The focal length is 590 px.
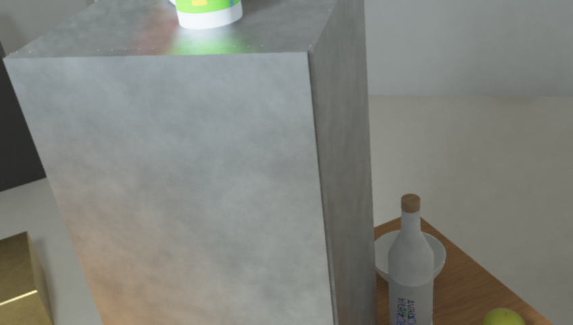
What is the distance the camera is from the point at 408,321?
1.031 metres

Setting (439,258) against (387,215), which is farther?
(387,215)

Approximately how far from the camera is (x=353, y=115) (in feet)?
2.407

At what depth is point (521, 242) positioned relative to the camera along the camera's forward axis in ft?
8.575

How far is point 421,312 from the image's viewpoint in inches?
40.15

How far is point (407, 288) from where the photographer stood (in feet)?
3.252

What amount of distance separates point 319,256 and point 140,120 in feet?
0.729

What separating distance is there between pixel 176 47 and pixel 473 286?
872mm

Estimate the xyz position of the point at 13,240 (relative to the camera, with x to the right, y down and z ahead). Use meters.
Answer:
(-1.206, 0.345, 2.624)

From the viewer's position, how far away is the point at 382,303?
116.7 centimetres

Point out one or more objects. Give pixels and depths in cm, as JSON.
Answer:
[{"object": "bottle", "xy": [411, 269], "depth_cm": 96.9}]

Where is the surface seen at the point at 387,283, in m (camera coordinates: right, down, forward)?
(0.207, 0.247, 1.213)

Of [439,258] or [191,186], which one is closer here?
[191,186]

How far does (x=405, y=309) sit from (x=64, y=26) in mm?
708

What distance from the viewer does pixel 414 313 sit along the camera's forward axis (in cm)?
101.8

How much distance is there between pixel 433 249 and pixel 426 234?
1.33 inches

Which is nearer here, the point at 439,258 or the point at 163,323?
the point at 163,323

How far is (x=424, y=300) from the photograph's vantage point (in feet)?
3.309
